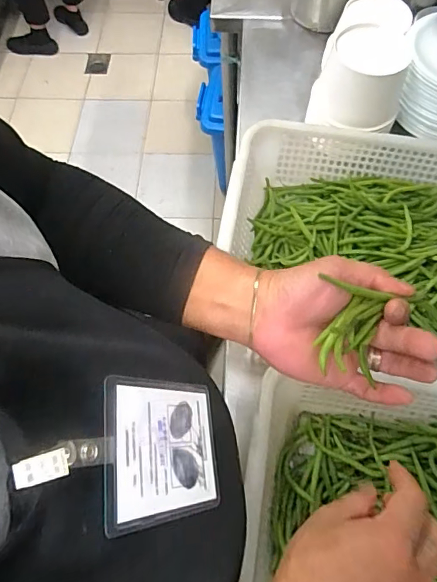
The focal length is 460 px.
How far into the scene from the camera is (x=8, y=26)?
5.526 ft

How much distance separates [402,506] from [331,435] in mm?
210

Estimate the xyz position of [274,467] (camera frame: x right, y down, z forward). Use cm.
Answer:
(6.0, 18.0, 54.1)

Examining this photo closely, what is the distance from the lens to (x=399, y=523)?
1.129ft

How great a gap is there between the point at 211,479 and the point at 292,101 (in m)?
0.635

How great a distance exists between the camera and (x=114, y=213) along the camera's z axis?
0.392m

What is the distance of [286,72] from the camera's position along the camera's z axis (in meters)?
0.767

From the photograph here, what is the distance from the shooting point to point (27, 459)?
0.742ft

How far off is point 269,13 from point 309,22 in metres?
0.089

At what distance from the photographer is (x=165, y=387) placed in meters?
0.318

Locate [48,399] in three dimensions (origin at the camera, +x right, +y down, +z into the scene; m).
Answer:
(-0.094, 0.054, 0.267)

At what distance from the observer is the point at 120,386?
0.923 ft

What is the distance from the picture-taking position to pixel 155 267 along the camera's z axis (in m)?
0.409

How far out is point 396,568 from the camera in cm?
32.8

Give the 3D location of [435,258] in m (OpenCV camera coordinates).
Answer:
(0.278, -0.051, 0.586)
